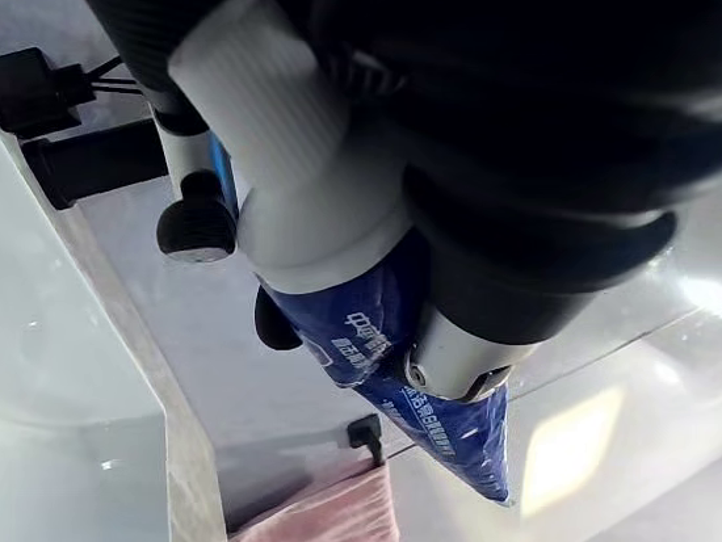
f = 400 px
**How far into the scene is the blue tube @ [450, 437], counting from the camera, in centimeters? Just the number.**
11.3

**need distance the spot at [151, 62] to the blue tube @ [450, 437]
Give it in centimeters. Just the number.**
11.1

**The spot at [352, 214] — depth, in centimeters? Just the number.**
6.7

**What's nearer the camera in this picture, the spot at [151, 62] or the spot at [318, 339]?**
spot at [151, 62]

